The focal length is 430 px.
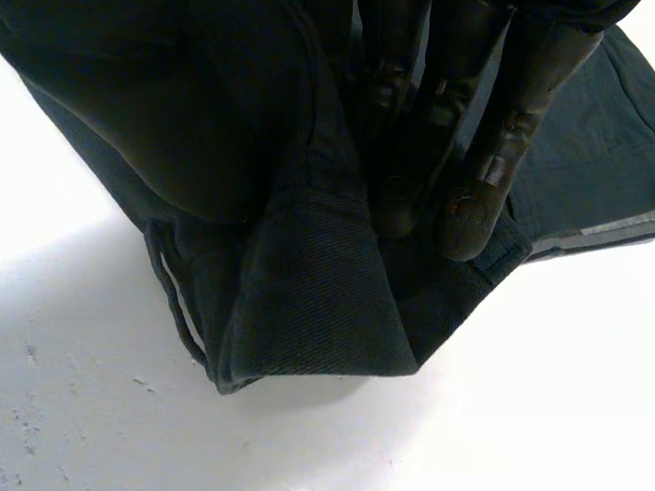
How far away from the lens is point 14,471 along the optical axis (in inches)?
4.51

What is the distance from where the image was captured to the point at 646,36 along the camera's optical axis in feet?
1.395

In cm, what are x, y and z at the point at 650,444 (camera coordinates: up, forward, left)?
(-10.2, 21.6, -16.6)

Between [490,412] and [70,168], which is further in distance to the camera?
[490,412]

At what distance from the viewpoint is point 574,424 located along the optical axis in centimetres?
19.9

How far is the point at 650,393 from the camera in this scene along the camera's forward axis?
0.230m

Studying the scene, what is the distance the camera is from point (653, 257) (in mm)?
270

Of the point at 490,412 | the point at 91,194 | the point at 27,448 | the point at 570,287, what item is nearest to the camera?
the point at 27,448

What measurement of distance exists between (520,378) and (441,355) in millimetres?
45

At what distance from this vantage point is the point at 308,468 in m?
0.141

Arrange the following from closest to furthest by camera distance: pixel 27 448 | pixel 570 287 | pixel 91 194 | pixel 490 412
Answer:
pixel 27 448
pixel 91 194
pixel 490 412
pixel 570 287

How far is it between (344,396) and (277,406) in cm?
2.6

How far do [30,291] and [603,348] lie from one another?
26.2cm

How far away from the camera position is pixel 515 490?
6.79 inches

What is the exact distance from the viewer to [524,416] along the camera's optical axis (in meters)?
0.188

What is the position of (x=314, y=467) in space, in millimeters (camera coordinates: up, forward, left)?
(-75, 142, 4)

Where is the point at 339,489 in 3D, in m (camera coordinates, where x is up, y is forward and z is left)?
(-0.082, 0.143, -0.004)

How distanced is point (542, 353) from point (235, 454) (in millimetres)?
153

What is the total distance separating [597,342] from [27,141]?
0.274m

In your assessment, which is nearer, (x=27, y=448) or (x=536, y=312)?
(x=27, y=448)

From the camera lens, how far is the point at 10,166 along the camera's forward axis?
0.453 ft

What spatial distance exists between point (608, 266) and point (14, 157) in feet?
0.950
